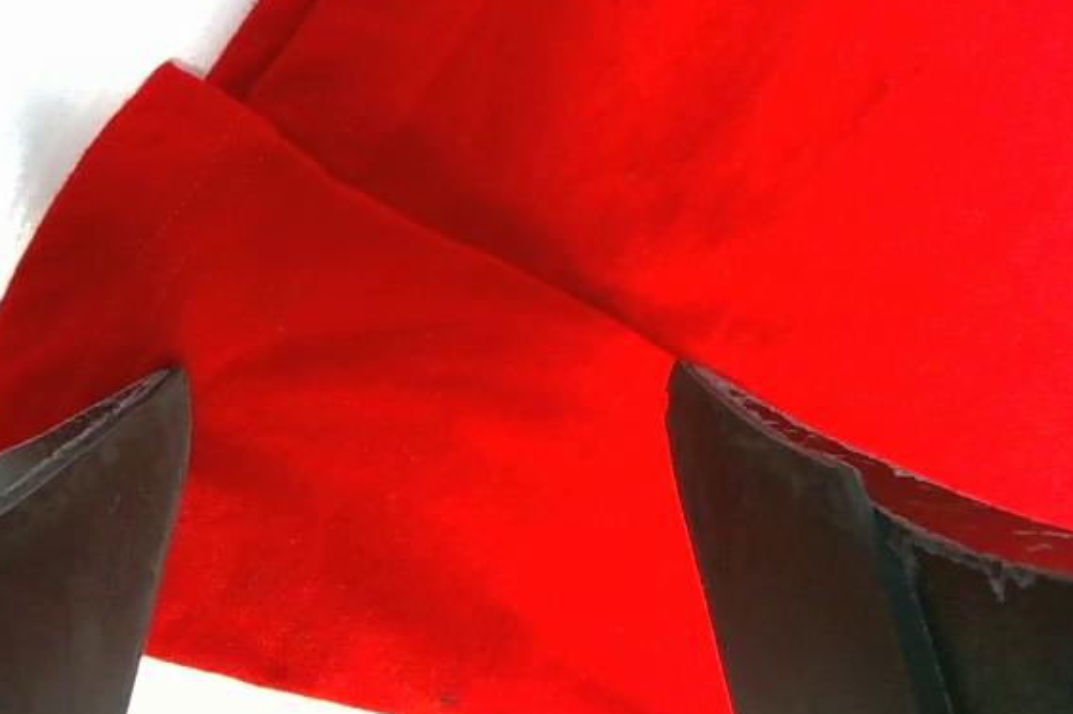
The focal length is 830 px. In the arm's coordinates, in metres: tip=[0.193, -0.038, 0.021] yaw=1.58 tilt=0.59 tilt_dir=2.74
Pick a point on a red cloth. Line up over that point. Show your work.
Red cloth: pixel (755, 102)
Where the gripper would land: (412, 362)
Offset right in the image ≈ 0.068 m
Offset up in the image ≈ 0.047 m
Image right, in the arm's axes = (cos(yaw), sin(yaw)) = (cos(1.58), sin(1.58)) = (-0.009, 1.000)
Image up, in the arm's axes = (-sin(yaw), cos(yaw)) = (-1.000, -0.009)
Move = offset right × image right + offset up × image up = 0.068 × (-0.009, 1.000) + 0.047 × (-1.000, -0.009) = (-0.048, 0.068) m
Goal = tip + move = (0.193, -0.038) + (-0.048, 0.068) = (0.145, 0.030) m
Distance to move = √((-0.048)² + 0.068²) = 0.083 m
Lined up before moving (within 0.02 m)? 0.083 ≥ 0.02, so no
